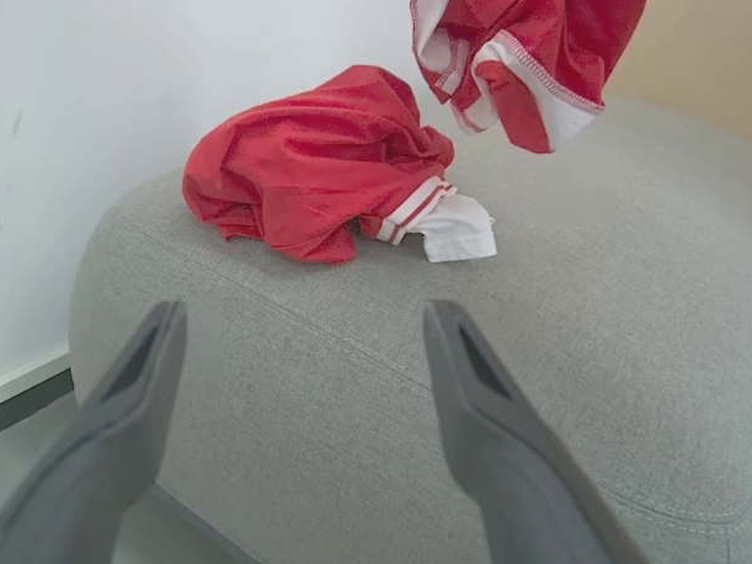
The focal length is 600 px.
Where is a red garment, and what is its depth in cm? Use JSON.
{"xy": [325, 159], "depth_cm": 41.1}
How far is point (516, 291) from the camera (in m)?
0.433
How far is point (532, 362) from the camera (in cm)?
38.5
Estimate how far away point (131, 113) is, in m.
0.653
